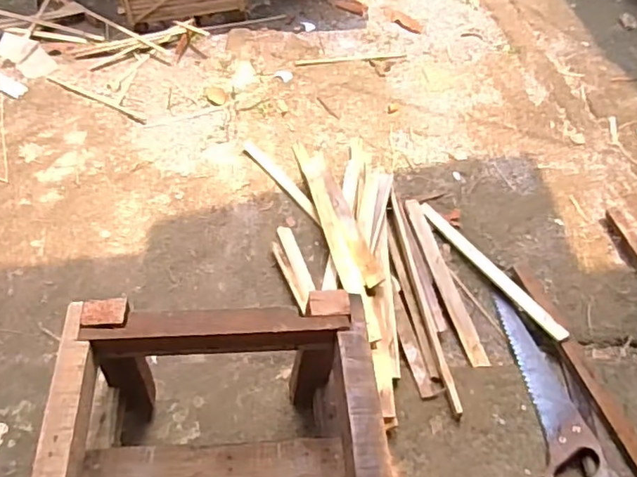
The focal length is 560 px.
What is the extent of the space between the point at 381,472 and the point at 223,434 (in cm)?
37.7

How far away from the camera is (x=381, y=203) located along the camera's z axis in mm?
1171

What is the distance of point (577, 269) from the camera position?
3.855 ft

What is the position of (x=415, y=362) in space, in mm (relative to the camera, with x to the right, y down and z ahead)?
(164, 214, 1011)

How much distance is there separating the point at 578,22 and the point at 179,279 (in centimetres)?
139.8

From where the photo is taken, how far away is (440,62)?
158.1 centimetres

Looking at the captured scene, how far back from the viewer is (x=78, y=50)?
157.6cm

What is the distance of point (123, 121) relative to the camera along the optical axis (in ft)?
4.588

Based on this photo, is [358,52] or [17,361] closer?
[17,361]

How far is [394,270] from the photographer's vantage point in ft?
3.677

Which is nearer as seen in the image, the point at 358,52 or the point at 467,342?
the point at 467,342

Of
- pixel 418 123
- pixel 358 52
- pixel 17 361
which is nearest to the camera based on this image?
pixel 17 361

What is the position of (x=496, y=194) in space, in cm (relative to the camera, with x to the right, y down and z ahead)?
(39.0, -9.9, 129.2)

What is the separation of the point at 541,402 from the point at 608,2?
4.468ft

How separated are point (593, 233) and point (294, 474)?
82.9cm

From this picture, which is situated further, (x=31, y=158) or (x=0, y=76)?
(x=0, y=76)

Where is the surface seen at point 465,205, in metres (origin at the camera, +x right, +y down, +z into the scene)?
(0.318, -0.074, 1.267)

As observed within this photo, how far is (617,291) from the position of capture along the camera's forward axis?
1.154m

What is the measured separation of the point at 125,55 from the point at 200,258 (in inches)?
30.78

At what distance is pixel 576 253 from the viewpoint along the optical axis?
47.30 inches

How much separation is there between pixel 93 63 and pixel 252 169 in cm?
65.4

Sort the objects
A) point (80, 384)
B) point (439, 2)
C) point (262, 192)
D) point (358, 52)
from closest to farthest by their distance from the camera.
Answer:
1. point (80, 384)
2. point (262, 192)
3. point (358, 52)
4. point (439, 2)

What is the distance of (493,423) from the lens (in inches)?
37.77
